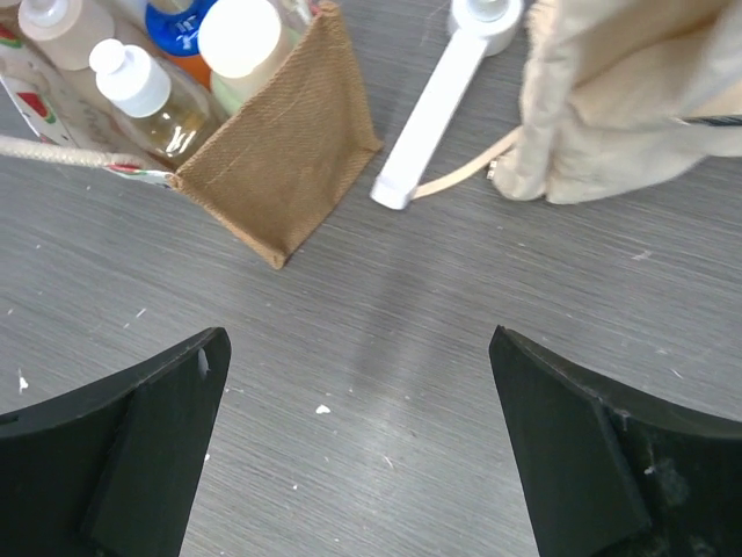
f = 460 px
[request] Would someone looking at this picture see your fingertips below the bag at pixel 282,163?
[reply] yes
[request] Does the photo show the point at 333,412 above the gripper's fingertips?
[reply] no
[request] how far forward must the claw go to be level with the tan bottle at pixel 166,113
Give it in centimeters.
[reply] 14.3 cm
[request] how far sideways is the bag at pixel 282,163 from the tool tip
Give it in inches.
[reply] left: 2.0 in
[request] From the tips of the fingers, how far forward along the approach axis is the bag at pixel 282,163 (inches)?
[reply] 6.5 in
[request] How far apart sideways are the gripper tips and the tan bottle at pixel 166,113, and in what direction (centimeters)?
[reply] left: 10.4 cm
